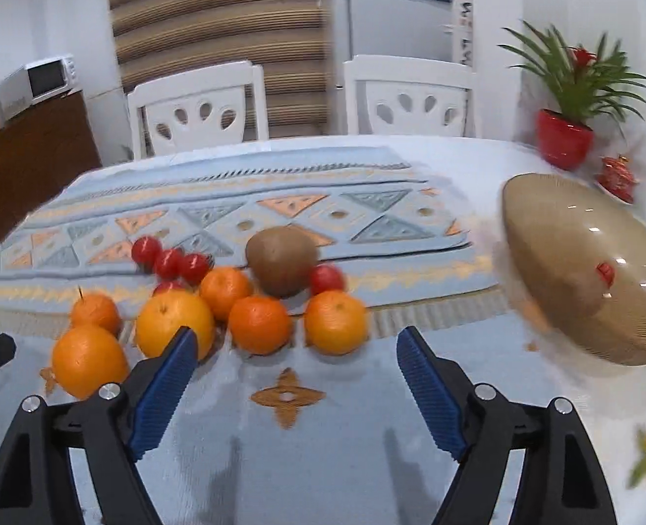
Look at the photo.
[INFO] viewer distance to the surface at [473, 176]: 43.7 centimetres
[INFO] estimated 3D distance, the surface at [68, 209] to the surface at [473, 176]: 68.0 centimetres
[INFO] the surface at [68, 209] vs the surface at [49, 186] nearer: The surface at [68, 209]
[INFO] the surface at [49, 186] distance from the surface at [88, 56]: 90.3 centimetres
